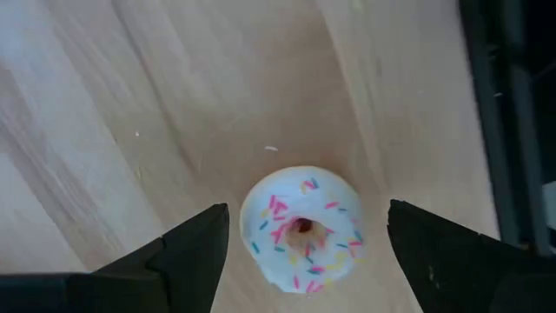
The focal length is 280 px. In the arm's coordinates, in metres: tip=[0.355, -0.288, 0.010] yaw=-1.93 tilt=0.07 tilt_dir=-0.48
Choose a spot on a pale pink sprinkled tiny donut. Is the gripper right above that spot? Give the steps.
Pale pink sprinkled tiny donut: at (302, 230)
Going straight down, the gripper lands at: (306, 208)
Offset right in the image ≈ -0.002 m
Offset up in the image ≈ -0.005 m
Image right, in the arm's axes = (cos(yaw), sin(yaw)) = (cos(-1.93), sin(-1.93)) = (-0.352, -0.936)
Image up, in the arm's axes = (-sin(yaw), cos(yaw)) = (0.936, -0.352)
Move = offset right × image right + offset up × image up = -0.002 × (-0.352, -0.936) + (-0.005) × (0.936, -0.352) = (-0.004, 0.004) m
Target = tip + move = (0.355, -0.288) + (-0.004, 0.004) = (0.351, -0.284) m
Length of the move = √((-0.004)² + 0.004²) = 0.006 m
Lined up (within 0.02 m)? 0.006 < 0.02, so yes
